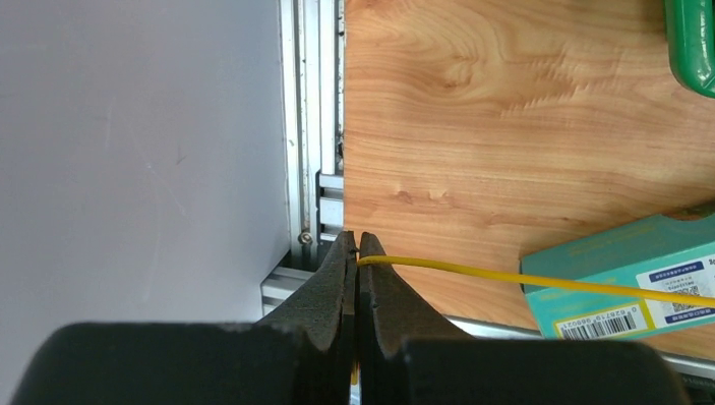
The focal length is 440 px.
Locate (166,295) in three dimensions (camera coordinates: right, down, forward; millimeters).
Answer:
(-102, 50, 235)

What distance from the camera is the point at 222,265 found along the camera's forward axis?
0.939ft

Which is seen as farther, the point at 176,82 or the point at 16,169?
the point at 176,82

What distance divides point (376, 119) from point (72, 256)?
0.17 meters

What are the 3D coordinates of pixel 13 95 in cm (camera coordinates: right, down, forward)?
(-11.1, -3.5, 14.1)

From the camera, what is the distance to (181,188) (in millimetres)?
233

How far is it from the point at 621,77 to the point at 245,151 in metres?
0.23

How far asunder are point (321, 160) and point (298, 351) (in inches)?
11.27

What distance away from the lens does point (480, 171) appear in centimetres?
26.7

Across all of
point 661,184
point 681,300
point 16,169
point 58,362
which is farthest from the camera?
point 661,184

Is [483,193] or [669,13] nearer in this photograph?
[669,13]

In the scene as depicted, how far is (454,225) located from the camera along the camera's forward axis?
0.29 meters

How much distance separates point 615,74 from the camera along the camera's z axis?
0.743 feet

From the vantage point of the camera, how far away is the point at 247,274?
323 millimetres

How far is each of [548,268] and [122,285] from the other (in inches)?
8.85

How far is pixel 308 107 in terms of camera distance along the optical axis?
12.40 inches

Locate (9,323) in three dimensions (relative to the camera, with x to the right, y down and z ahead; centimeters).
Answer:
(-12.0, 4.2, 15.2)

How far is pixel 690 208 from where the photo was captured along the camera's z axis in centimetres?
24.0

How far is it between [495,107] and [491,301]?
0.13 meters

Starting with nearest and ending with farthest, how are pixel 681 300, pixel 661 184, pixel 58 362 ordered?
1. pixel 58 362
2. pixel 681 300
3. pixel 661 184

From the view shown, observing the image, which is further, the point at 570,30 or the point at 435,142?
the point at 435,142

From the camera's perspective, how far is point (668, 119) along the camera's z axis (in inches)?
8.98

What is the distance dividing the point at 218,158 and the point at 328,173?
8.2 cm
